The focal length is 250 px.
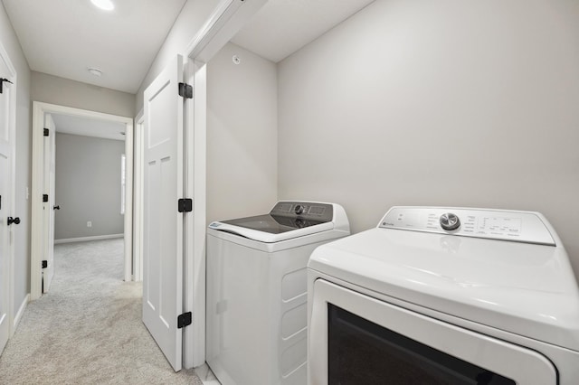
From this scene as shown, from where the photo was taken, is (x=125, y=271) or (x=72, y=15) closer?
(x=72, y=15)

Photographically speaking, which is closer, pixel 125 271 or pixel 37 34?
pixel 37 34

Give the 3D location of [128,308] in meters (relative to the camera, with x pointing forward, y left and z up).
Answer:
(2.39, 1.55, -1.12)

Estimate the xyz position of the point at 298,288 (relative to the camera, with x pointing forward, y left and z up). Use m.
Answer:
(1.30, -0.04, -0.50)

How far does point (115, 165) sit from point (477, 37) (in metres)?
6.74

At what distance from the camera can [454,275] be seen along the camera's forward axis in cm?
62

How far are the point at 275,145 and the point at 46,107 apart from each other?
2537 mm

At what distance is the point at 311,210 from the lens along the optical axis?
5.84 feet

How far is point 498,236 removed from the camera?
0.96m

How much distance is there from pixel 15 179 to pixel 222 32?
214 cm

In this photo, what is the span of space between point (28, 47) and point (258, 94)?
2.10 meters

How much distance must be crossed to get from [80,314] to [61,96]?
2325mm

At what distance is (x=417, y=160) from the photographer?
1391 millimetres

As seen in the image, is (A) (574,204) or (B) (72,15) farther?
(B) (72,15)

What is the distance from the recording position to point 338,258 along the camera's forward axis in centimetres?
80

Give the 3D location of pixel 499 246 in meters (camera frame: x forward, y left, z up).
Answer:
(0.88, -0.75, -0.19)

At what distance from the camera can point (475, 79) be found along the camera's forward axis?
118 cm

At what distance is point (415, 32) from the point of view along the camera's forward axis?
54.4 inches

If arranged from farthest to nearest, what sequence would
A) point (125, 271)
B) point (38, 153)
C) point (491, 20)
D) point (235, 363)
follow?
point (125, 271)
point (38, 153)
point (235, 363)
point (491, 20)

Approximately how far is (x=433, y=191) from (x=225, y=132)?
143cm

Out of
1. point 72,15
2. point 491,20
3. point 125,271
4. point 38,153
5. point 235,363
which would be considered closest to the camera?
point 491,20

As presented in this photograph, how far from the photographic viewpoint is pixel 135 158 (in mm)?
3113

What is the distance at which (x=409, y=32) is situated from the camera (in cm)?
140
